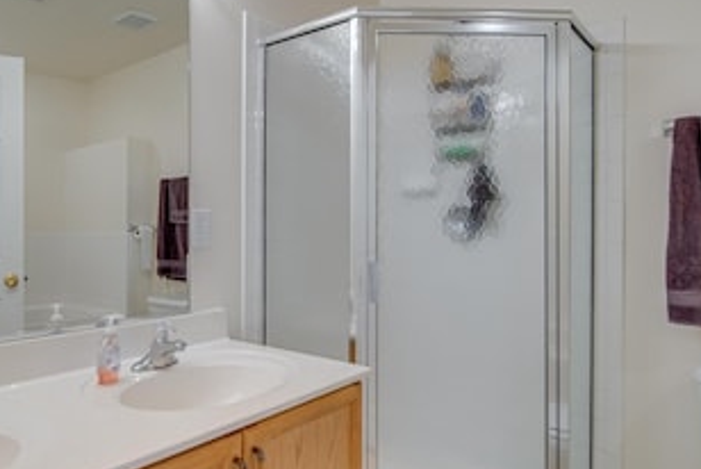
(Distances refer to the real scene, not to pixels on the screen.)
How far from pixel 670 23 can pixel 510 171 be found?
74 centimetres

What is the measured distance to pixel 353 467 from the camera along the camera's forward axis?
1.37m

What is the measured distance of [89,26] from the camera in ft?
4.45

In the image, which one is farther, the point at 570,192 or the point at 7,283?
the point at 570,192

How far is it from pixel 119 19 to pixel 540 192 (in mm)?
1526

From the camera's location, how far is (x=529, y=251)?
2.02 metres

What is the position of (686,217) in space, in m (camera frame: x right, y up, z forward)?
(1.05, 0.06, 1.95)

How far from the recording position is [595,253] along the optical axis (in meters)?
2.19

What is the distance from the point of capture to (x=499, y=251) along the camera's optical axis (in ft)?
6.75

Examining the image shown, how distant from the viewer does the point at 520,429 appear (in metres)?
2.02

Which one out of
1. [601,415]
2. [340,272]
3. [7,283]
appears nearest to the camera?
[7,283]

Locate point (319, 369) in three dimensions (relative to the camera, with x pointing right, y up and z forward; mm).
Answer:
(-102, -364, 1408)

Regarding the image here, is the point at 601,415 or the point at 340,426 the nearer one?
the point at 340,426

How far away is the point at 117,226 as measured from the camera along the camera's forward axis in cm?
143

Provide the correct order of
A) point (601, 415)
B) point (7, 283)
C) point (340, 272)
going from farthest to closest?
point (601, 415) > point (340, 272) > point (7, 283)

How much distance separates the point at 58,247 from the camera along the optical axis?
125 centimetres

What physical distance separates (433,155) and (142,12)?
1126mm

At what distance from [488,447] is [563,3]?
174 cm

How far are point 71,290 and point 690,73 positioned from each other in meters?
2.15

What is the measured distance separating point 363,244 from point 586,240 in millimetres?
871

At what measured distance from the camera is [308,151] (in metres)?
1.89

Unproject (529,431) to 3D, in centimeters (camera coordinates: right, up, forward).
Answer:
(59, -70, 200)

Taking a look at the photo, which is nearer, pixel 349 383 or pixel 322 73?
pixel 349 383
